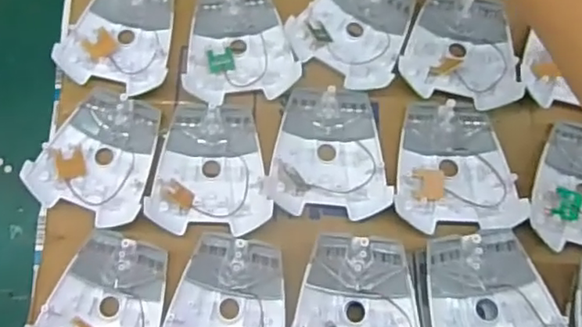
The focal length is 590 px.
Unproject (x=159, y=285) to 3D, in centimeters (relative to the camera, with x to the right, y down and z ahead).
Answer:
(-10.7, 9.6, 48.0)

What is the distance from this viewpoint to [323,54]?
1.719 ft

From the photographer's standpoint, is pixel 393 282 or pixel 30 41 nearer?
pixel 393 282

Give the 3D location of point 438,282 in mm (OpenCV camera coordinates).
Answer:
(108, 87, 470)

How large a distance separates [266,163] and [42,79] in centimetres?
22.3

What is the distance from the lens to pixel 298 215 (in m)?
0.50

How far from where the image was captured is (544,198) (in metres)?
0.51

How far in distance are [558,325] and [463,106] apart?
18.0 cm

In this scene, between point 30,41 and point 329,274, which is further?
point 30,41

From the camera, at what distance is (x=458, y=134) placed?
1.711 ft

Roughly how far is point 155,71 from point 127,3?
78 mm

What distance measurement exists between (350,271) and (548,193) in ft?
0.59

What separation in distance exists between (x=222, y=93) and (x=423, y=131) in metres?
0.17

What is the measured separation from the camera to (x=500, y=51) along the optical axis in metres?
0.53

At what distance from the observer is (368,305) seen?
46.9 centimetres

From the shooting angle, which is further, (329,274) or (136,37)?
(136,37)

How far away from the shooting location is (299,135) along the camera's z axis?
1.678ft

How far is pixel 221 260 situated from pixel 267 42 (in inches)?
7.72

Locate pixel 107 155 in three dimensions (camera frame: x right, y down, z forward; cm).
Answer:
(-16.1, -0.8, 50.2)

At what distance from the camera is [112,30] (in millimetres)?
519

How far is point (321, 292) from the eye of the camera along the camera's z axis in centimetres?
46.1
